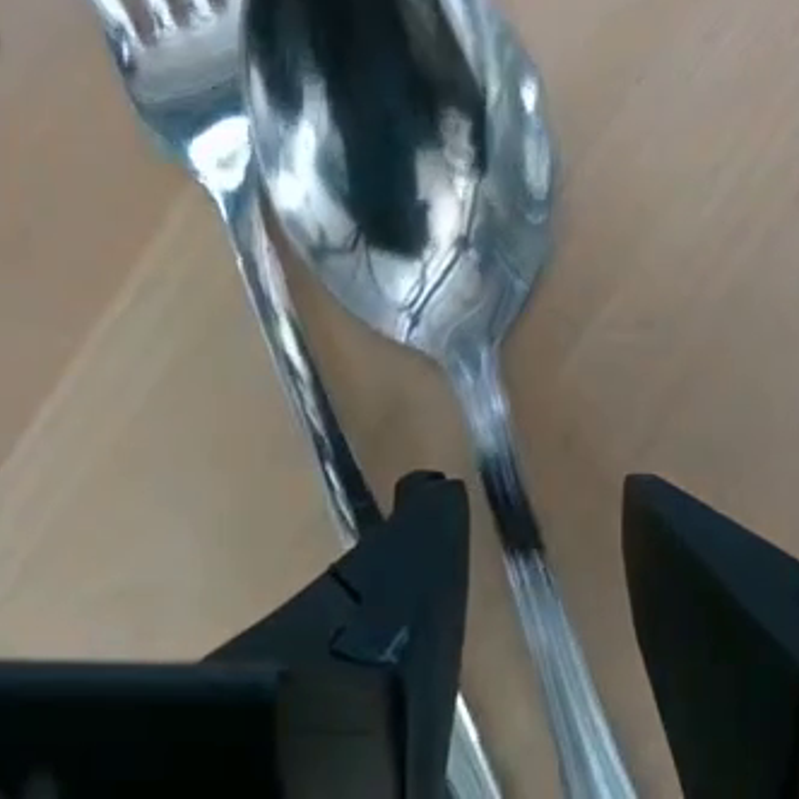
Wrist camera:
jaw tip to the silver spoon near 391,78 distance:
6 cm.
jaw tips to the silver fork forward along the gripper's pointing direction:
3 cm.
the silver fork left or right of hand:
Left.
